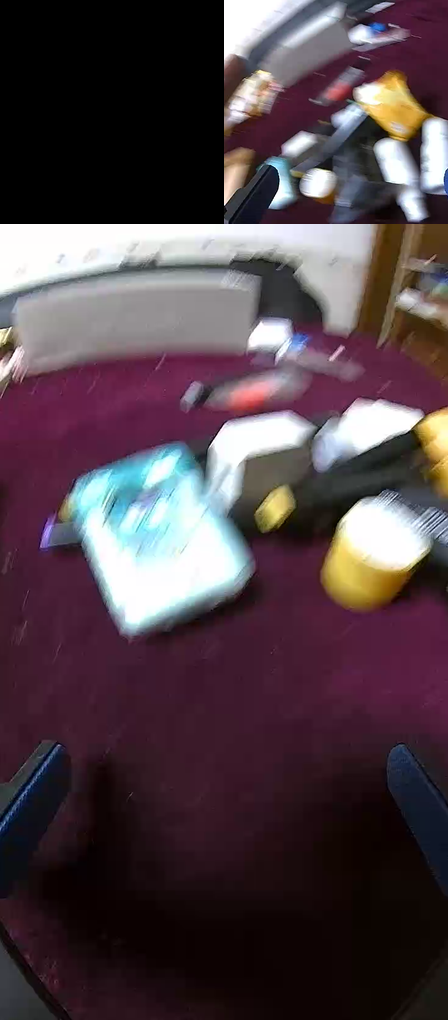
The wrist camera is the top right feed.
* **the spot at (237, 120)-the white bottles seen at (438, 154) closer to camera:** white bottles seen at (438, 154)
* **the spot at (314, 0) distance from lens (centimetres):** 138
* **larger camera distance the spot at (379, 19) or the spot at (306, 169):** spot at (379, 19)
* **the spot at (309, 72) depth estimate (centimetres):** 55
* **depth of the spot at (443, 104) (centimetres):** 23
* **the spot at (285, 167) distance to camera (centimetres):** 30
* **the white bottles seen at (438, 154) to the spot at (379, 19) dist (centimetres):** 48
